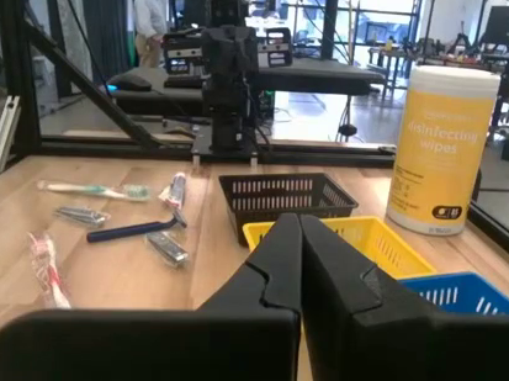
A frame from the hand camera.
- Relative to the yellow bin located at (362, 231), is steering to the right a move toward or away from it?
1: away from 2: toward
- 2
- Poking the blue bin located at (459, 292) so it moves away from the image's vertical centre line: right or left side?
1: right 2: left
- 2
